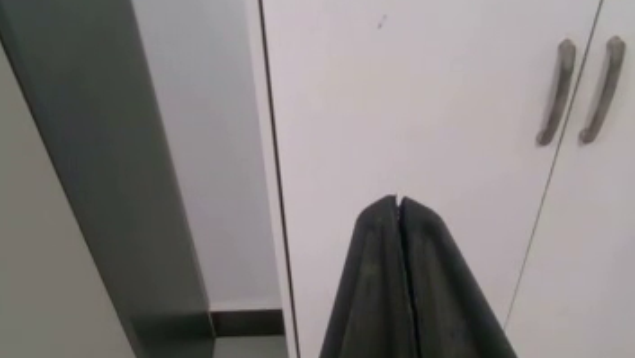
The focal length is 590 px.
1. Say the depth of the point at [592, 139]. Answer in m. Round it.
Maybe 0.49 metres.
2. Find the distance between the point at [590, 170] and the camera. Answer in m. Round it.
Depth: 0.52 metres.
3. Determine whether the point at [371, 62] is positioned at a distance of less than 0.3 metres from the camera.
no
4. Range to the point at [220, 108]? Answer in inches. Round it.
Approximately 32 inches.
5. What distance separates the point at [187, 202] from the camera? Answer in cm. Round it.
91 centimetres from the camera.
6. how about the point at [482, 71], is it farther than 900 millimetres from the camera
no
